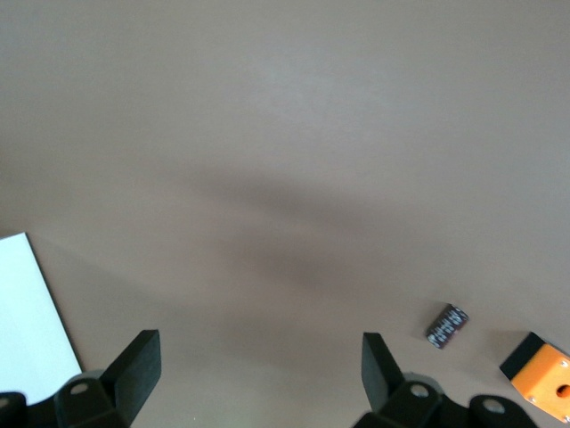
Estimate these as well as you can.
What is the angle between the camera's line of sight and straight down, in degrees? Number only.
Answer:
13
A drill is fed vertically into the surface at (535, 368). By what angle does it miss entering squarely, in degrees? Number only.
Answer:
90
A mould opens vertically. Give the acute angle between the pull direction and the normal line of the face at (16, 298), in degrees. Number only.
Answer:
89
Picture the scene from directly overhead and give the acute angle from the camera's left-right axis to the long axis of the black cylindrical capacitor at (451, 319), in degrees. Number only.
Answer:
56
